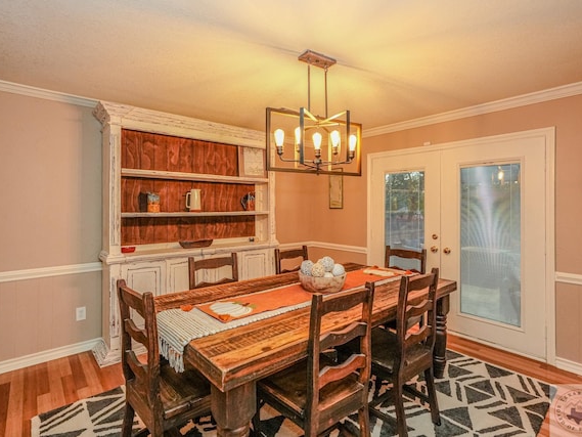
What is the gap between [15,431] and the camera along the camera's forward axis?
197 centimetres

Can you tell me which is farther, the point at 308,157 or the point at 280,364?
the point at 308,157

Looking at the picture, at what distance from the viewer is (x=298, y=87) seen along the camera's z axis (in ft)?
9.01

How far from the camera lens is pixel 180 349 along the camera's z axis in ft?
4.94

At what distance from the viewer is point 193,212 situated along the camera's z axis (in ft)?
11.4

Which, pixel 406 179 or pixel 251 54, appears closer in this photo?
pixel 251 54

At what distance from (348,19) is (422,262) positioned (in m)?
2.00

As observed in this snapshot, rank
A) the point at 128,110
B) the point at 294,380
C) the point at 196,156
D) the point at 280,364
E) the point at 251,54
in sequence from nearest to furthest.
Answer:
the point at 280,364, the point at 294,380, the point at 251,54, the point at 128,110, the point at 196,156

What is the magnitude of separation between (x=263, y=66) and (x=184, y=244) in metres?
1.95

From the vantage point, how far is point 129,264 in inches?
116

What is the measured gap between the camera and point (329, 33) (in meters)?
1.92

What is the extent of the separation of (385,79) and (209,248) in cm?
235

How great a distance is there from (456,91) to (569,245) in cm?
164

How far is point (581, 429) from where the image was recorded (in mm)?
1360

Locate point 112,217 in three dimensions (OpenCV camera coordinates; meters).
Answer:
(-1.61, -0.01, 2.89)

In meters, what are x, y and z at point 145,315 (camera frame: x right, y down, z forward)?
(-0.64, 0.43, 1.42)

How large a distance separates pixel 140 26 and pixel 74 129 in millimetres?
1663

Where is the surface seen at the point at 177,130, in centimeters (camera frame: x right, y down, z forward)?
(-114, -88, 325)

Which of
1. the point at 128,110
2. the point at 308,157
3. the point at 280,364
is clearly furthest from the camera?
the point at 308,157

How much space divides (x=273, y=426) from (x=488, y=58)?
2834mm

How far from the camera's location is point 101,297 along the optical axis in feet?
10.3

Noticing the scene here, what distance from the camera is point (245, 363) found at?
132 cm

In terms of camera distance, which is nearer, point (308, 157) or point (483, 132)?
point (483, 132)
